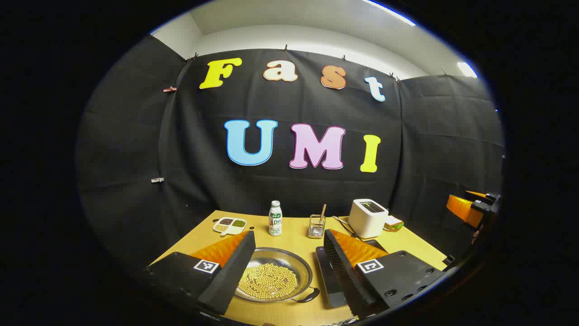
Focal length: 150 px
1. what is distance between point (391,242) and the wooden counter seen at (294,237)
494mm
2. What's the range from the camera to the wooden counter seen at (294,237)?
628mm
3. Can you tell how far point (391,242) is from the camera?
474mm
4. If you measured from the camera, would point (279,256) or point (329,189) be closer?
point (279,256)
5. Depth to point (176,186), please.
775mm
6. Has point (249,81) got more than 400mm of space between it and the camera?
yes
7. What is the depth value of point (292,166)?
903mm
